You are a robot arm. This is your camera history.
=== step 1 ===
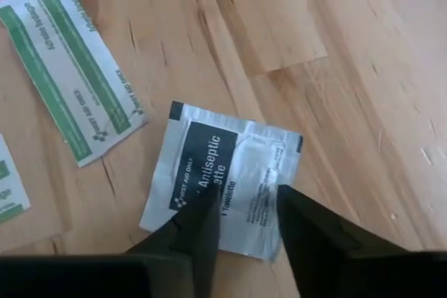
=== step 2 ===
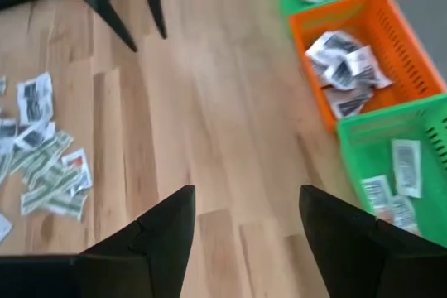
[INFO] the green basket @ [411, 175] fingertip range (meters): 0.245
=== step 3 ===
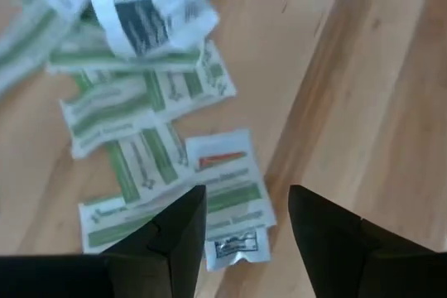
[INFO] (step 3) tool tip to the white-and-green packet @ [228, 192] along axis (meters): 0.016
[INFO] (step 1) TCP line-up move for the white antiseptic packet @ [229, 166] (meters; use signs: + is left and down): (0.009, -0.020)
